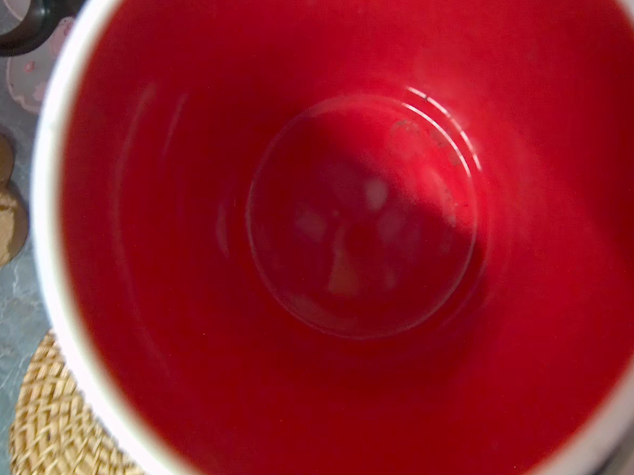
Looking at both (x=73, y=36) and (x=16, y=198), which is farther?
(x=16, y=198)

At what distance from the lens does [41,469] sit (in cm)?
17.5

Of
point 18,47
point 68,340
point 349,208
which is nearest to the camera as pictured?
point 68,340

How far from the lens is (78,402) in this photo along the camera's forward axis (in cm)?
17.6

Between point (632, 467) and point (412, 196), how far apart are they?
125mm

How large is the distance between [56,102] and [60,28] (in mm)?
220

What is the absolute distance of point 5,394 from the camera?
19.0cm

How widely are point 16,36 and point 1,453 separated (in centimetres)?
18.2

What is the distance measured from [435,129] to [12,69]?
0.786 feet

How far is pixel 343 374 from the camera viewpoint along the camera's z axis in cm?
9.4

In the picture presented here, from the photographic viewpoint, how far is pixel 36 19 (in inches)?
7.38

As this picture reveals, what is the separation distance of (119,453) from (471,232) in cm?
16.6

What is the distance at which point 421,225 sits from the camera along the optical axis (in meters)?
0.113

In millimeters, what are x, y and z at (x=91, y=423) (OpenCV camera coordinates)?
(-94, 73, 173)

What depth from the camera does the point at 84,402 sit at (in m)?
0.176

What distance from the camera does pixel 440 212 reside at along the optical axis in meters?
0.111

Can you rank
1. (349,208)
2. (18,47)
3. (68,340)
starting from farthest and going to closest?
(18,47)
(349,208)
(68,340)

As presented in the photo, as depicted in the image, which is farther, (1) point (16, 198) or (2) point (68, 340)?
(1) point (16, 198)

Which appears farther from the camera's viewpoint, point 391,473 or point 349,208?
point 349,208

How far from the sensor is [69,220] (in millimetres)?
51

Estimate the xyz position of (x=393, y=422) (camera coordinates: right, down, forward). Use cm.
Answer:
(1.5, 3.2, 6.9)

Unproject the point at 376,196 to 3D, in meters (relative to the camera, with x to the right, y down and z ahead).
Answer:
(0.020, -0.013, 0.115)
